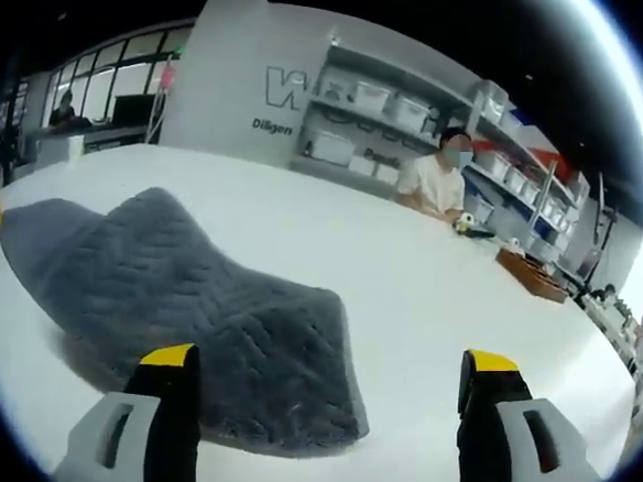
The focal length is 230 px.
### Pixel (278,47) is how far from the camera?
1904 mm

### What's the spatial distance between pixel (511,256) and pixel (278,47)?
2812 mm

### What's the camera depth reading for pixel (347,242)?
418 mm

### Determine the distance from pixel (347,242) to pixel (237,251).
203 mm

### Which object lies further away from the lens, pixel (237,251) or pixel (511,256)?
pixel (511,256)

